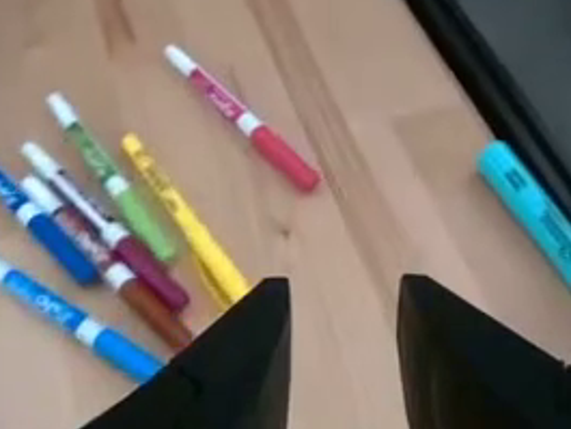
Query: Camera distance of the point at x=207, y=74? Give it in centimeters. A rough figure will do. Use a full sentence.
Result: From the lens, the point at x=207, y=74 is about 39 centimeters away.
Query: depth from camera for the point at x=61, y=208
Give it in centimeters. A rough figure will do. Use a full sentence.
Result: Looking through the camera, the point at x=61, y=208 is about 35 centimeters away.
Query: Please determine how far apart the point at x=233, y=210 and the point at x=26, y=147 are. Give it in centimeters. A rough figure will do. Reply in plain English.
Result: Straight-line distance, the point at x=233, y=210 to the point at x=26, y=147: 12 centimeters.
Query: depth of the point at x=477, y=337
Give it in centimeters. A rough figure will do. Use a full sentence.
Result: The point at x=477, y=337 sits 8 centimeters from the camera.
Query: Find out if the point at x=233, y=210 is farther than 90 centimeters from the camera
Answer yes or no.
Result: No.
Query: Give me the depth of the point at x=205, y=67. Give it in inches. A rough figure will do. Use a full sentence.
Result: The distance between the lens and the point at x=205, y=67 is 16 inches.
